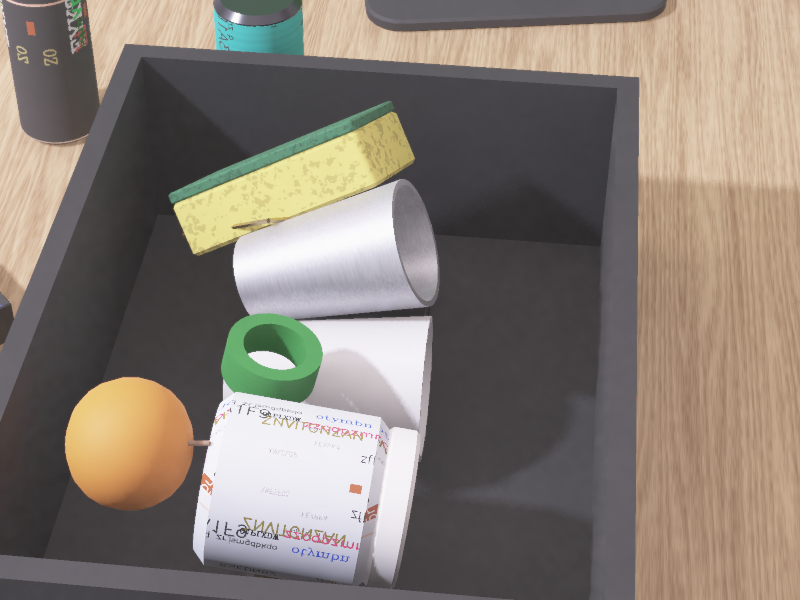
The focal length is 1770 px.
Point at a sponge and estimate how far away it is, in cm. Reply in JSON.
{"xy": [293, 178], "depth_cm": 93.0}
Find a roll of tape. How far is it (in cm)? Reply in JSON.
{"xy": [276, 341], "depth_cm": 88.3}
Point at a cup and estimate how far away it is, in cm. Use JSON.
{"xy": [343, 258], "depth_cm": 89.7}
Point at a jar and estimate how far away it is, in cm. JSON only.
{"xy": [305, 493], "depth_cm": 79.5}
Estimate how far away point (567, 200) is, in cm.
106.4
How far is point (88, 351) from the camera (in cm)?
95.7
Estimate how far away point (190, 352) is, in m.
1.01
